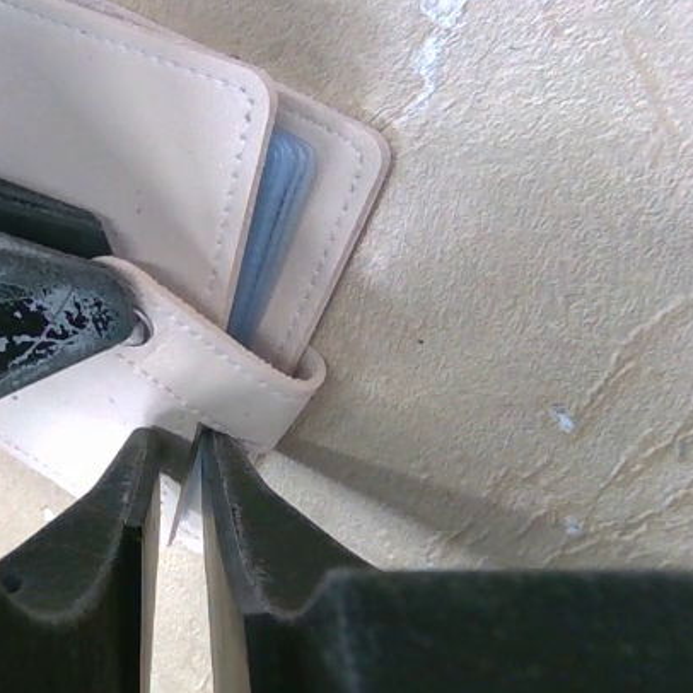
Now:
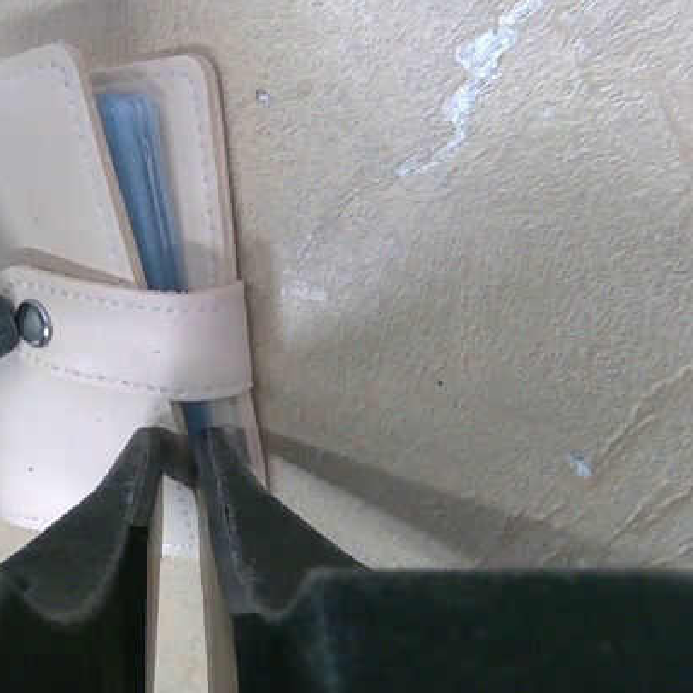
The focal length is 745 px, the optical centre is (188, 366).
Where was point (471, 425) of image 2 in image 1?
[454, 384]
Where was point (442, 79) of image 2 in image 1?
[409, 31]
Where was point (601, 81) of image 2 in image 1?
[564, 22]
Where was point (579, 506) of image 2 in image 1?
[564, 460]
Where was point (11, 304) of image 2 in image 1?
moved
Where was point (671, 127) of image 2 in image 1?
[636, 65]
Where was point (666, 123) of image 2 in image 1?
[630, 61]
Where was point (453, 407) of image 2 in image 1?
[434, 365]
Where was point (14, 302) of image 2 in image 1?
moved
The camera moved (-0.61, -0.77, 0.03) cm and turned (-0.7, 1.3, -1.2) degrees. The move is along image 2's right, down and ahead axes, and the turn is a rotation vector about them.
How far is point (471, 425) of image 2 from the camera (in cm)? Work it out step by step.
In image 1: (454, 384)
Lens distortion: small
Without the rotation = (454, 384) rotated by (0.7, -1.3, 1.2) degrees = (435, 380)
Disparity in y = 380 - 425 = -45 px
Pixels from centre = 380 - 366 = 14 px
Depth = (focal length · move down - pixels from centre · move ahead) / disparity = (745 · (-0.77) - 14 · 0.03) / (-45) = (-573.65 - 0.42) / (-45) = -574.07 / (-45) = 12.8 cm
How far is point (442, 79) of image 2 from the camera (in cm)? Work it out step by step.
In image 1: (409, 31)
Lens distortion: small
Without the rotation = (409, 31) rotated by (0.7, -1.3, 1.2) degrees = (399, 27)
Disparity in y = 27 - 79 = -52 px
Pixels from centre = 27 - 366 = -339 px
Depth = (focal length · move down - pixels from centre · move ahead) / disparity = (745 · (-0.77) - (-339) · 0.03) / (-52) = (-573.65 - (-10.17)) / (-52) = -563.48 / (-52) = 10.8 cm
